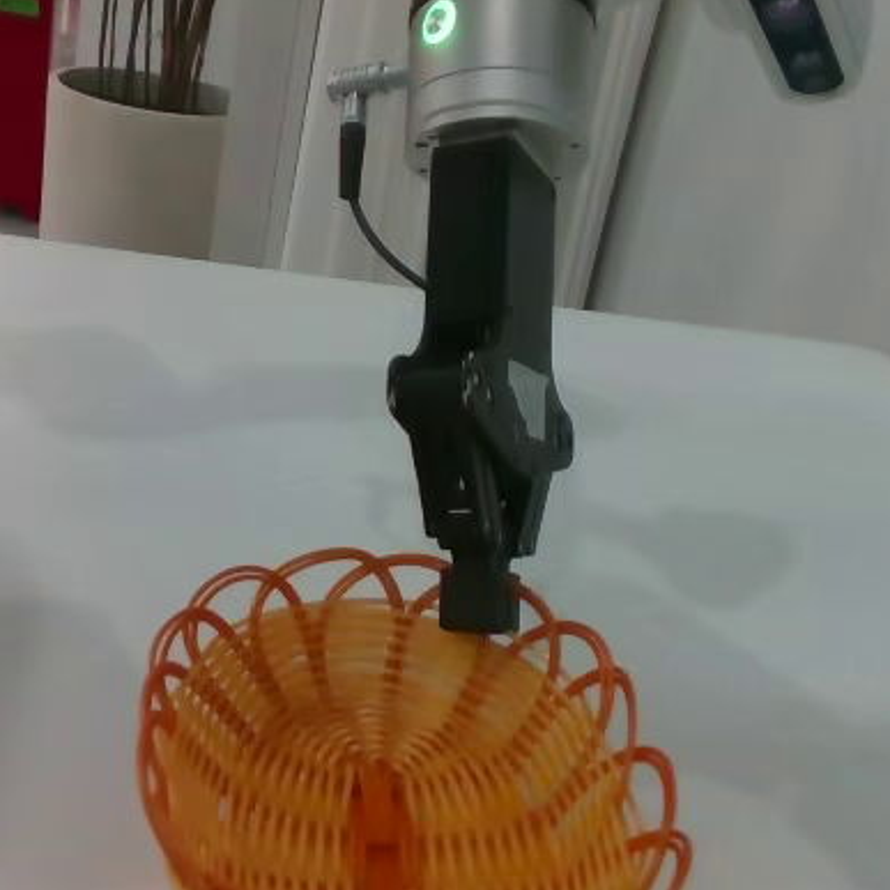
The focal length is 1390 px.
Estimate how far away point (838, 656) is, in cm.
51.2
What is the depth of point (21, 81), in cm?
307.4
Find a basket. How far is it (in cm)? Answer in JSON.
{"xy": [399, 824], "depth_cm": 37.4}
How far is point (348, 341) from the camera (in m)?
0.738
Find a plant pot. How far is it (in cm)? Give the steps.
Position in the image: (132, 173)
Edges: (48, 151), (216, 173)
Apparent size = sqrt((216 - 48)^2 + (173 - 151)^2) = 169 px
Physical size: about 27.6 cm
Distance from the camera = focal length * physical size / apparent size = 1390 * 27.6 / 169 = 227.0 cm
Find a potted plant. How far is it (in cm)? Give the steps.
Position in the image: (136, 127)
Edges: (52, 86), (226, 99)
Apparent size = sqrt((226 - 52)^2 + (99 - 86)^2) = 174 px
Physical size: about 27.9 cm
Distance from the camera = focal length * physical size / apparent size = 1390 * 27.9 / 174 = 222.9 cm
